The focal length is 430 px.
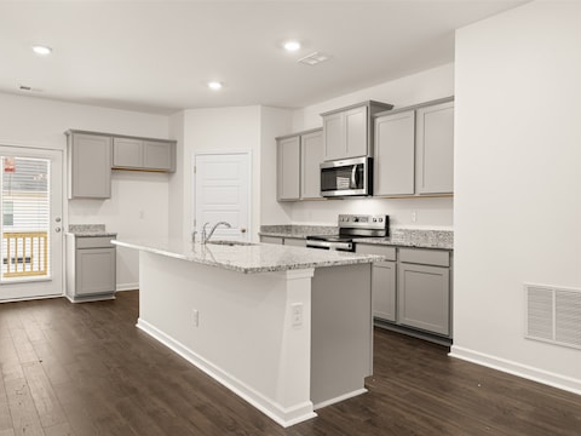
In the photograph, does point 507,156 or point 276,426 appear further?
point 507,156

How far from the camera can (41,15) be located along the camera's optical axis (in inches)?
130

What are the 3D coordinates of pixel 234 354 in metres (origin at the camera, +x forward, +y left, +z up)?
(2.93, 0.38, -0.92)

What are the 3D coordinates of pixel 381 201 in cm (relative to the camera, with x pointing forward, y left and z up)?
(531, -109, 20)

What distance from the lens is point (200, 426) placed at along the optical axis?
240cm

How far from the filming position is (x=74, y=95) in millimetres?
5555

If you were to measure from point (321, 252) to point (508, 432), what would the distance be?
4.91 feet

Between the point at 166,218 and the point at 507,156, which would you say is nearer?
the point at 507,156

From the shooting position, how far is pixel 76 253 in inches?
217

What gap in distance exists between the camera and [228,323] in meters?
2.99

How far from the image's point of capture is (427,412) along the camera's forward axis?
2669mm

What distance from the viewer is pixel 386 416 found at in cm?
261

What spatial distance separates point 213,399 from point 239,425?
0.39m

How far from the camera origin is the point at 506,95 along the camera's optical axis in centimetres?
339

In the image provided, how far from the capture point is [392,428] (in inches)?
97.0

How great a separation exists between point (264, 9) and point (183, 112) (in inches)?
135

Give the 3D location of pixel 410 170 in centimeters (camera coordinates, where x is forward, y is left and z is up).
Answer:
(453, -123, 49)

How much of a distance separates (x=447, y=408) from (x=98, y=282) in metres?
4.59

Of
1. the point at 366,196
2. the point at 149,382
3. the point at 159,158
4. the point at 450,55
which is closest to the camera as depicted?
the point at 149,382

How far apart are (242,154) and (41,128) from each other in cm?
275

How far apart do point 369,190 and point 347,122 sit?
0.86 metres

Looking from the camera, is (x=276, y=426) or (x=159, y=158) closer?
(x=276, y=426)

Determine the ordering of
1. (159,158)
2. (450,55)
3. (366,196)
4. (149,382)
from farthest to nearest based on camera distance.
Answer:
1. (159,158)
2. (366,196)
3. (450,55)
4. (149,382)
